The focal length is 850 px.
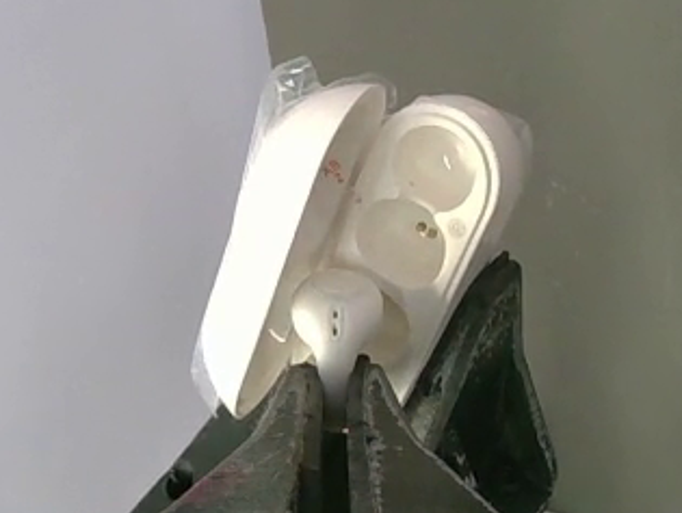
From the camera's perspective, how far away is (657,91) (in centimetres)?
38.0

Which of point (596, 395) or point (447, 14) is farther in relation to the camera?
point (447, 14)

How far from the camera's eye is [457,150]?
0.447 feet

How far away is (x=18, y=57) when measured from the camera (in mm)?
626

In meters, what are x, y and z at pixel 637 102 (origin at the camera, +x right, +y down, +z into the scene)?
(0.138, -0.071, 0.391)

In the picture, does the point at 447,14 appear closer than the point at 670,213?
No

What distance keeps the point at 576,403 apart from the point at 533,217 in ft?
0.34

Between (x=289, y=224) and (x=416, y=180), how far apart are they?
0.02 m

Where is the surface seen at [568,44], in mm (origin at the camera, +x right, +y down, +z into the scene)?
(113, -105, 419)

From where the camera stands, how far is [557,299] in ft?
1.50

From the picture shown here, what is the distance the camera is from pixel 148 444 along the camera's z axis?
66.5 cm

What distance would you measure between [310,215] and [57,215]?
0.55 meters

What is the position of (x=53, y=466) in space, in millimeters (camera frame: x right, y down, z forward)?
(-213, 156, 630)

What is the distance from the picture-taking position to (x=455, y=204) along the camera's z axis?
0.457ft

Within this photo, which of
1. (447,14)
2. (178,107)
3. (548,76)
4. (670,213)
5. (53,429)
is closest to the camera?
(670,213)

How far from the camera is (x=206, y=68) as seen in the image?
70.0cm

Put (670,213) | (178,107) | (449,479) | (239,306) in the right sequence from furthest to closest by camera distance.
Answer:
(178,107), (670,213), (239,306), (449,479)

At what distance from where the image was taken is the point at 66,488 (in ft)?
2.08

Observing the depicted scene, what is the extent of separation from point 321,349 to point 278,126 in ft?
0.12

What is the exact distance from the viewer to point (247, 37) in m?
0.72

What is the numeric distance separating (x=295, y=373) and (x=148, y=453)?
1.849ft

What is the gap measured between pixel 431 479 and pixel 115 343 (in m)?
0.59

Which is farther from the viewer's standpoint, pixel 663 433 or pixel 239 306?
pixel 663 433
